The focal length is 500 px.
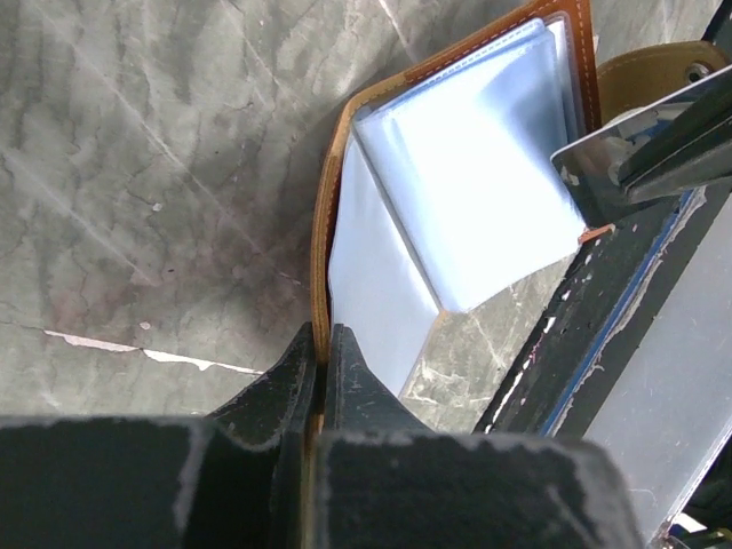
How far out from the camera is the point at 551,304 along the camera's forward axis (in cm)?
27.0

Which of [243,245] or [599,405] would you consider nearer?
[243,245]

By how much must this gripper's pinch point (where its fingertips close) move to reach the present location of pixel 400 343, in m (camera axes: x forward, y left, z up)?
(0.050, -0.025, -0.009)

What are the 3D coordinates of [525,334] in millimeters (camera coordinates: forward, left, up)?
(266, -85, -32)

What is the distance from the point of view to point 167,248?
0.139 m

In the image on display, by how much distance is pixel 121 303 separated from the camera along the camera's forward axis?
0.138 m

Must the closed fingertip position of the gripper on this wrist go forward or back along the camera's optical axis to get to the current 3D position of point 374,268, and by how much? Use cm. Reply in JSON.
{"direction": "forward", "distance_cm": 2.5}

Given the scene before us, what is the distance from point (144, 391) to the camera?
0.152 metres

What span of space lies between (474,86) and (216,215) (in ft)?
0.290

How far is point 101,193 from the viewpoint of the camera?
124 mm

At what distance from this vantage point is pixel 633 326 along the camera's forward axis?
328mm

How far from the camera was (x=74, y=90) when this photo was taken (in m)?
0.113

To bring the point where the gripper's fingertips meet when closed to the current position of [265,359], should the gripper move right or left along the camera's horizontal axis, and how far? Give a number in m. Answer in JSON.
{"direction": "left", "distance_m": 0.025}

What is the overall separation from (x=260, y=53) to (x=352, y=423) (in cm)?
10.4

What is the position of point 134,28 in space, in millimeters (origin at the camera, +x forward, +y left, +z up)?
(114, 55, 58)

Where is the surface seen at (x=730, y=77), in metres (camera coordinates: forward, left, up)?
(0.134, -0.098, 0.053)

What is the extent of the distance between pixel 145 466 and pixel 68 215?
112 millimetres

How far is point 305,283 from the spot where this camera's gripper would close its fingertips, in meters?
0.029

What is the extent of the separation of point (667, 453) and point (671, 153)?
467 mm

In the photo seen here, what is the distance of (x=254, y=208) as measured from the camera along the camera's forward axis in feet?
0.492

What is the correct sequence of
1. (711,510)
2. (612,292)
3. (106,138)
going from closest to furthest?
(106,138) → (612,292) → (711,510)

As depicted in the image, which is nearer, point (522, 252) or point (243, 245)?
point (243, 245)

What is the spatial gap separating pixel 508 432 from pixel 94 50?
279 mm

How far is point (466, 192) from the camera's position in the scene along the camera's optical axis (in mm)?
170

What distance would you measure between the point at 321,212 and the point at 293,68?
1.70 inches

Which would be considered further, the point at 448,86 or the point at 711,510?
the point at 711,510

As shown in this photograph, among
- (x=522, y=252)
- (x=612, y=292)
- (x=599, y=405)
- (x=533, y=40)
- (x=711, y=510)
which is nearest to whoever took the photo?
(x=533, y=40)
